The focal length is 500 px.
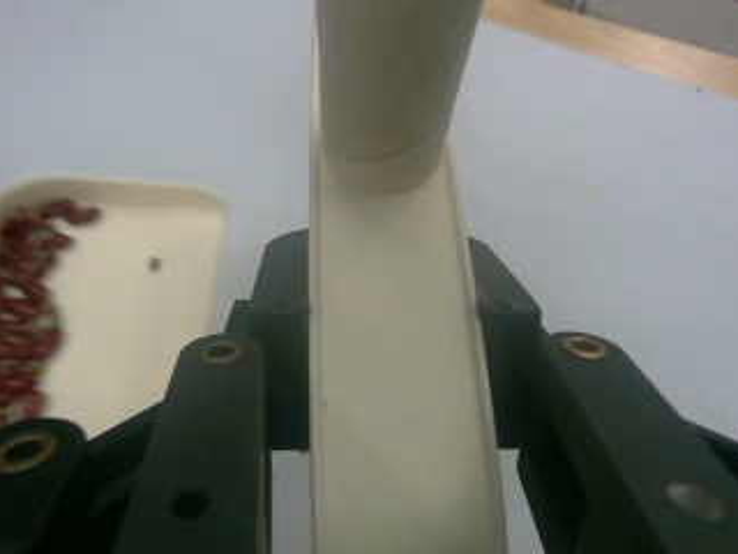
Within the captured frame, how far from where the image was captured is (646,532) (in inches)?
1.91

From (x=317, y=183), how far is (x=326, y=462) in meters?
0.049

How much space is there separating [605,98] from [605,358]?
301 mm

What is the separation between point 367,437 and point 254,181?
0.204 meters

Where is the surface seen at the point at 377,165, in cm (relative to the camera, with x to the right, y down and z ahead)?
(0.1, -2.0, 8.8)

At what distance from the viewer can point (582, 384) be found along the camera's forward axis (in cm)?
6.8

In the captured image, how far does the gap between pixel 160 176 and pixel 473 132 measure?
6.87 inches

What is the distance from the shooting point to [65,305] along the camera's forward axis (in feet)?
0.662

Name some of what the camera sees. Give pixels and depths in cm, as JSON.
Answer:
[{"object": "brush", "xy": [400, 347], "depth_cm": 7.8}]

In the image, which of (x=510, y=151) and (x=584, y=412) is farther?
(x=510, y=151)

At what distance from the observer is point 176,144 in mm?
264

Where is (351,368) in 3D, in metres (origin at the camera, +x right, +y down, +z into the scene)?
(-0.003, 0.014, 0.076)

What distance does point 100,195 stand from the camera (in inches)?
9.36

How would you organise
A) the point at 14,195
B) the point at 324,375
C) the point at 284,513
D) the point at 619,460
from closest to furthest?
the point at 619,460 → the point at 324,375 → the point at 284,513 → the point at 14,195

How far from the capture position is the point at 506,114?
0.997 ft

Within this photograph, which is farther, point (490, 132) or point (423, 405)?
point (490, 132)

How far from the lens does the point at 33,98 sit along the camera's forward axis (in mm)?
274

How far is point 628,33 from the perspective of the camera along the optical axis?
1.335 ft
